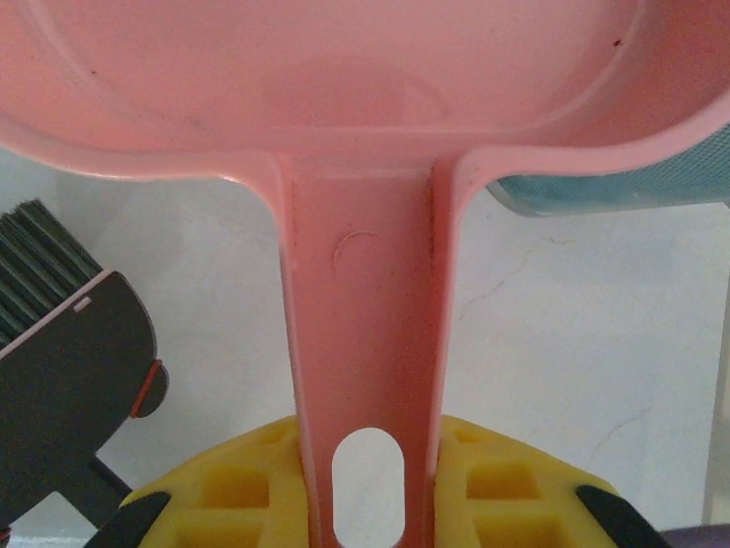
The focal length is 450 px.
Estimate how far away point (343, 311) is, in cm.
7.0
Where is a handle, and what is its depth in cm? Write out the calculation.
Position in the image: (368, 234)
Opposite edges: (291, 356), (444, 356)
Apparent size = 444 - 291 = 153 px
True size ≈ 2.4 cm
Distance from the camera = focal length · true size / apparent size = 450 · 2.4 / 153 = 7.1 cm
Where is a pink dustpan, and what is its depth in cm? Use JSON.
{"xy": [363, 114], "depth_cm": 9.1}
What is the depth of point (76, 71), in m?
0.083
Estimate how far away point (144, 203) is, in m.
0.292
